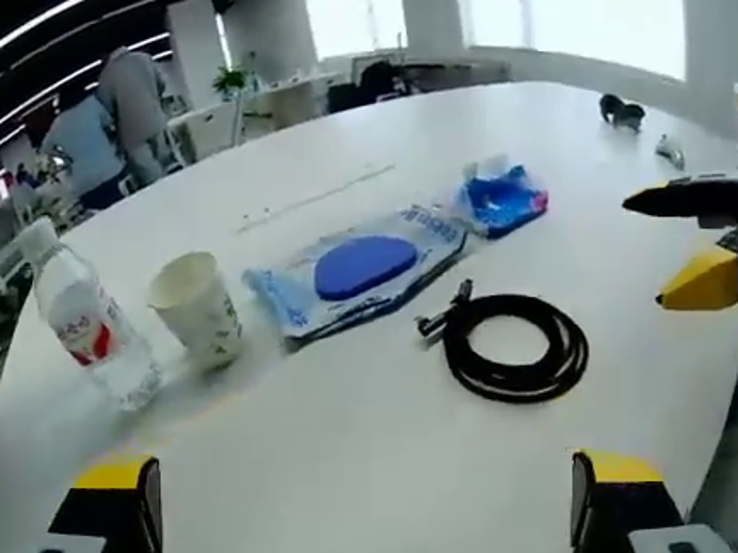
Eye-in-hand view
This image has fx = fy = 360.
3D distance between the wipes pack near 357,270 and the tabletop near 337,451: 17.8 centimeters
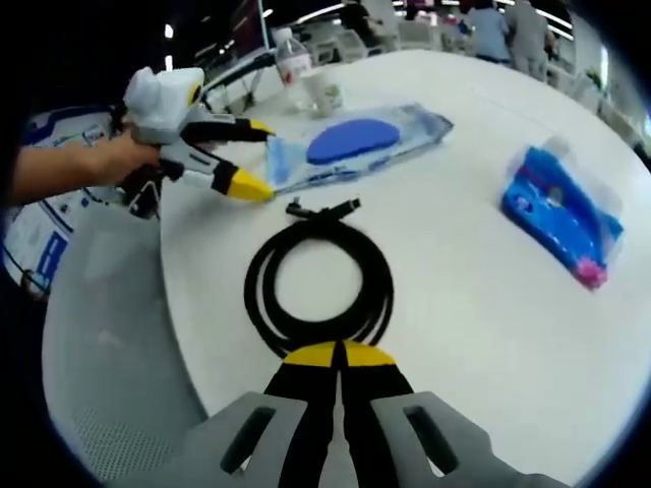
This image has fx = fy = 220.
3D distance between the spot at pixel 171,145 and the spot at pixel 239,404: 22.5 centimeters
